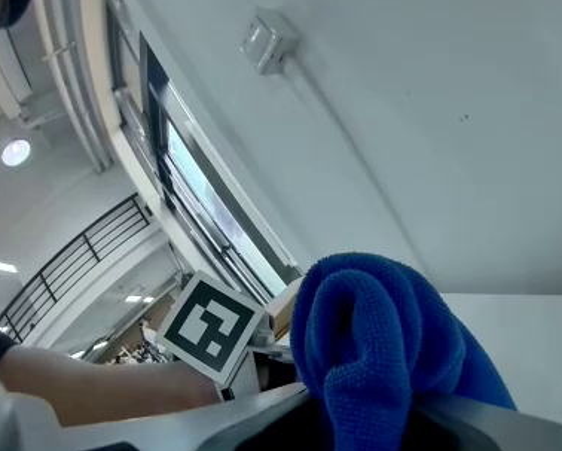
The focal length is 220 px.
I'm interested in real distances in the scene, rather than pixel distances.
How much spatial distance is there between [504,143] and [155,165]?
127.45 inches

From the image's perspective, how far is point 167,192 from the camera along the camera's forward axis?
3160 mm

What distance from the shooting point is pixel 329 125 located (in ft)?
1.172

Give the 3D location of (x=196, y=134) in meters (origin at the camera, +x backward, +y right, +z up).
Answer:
(-1.640, -0.608, 0.642)

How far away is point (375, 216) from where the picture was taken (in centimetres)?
36.9

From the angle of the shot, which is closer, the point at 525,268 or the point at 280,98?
the point at 525,268

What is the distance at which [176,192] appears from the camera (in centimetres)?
297.3

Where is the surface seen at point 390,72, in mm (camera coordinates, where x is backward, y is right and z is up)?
(-237, 117, 196)

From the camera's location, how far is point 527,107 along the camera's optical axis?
126mm

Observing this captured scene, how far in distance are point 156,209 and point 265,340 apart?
4.070 m

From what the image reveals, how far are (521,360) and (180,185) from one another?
2.891 metres

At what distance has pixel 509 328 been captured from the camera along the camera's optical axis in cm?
14.1

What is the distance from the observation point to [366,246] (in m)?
0.422

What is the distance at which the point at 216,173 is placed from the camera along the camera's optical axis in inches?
64.91

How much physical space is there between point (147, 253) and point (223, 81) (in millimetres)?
4431

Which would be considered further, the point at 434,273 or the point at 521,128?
the point at 434,273

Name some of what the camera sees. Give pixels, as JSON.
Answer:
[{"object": "cloth", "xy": [362, 362]}]
